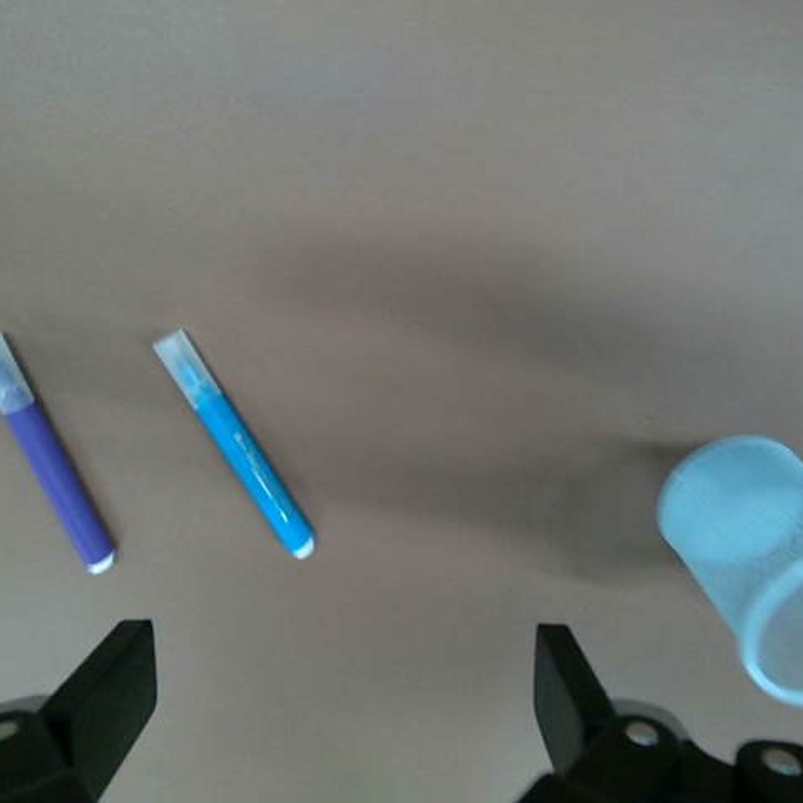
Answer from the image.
Sweeping your eyes across from the left edge, would the blue cup be seen after or before the midpoint?
=> after
Starting from the centre of the picture, which direction leads away from the blue cup, right or left?
=> left
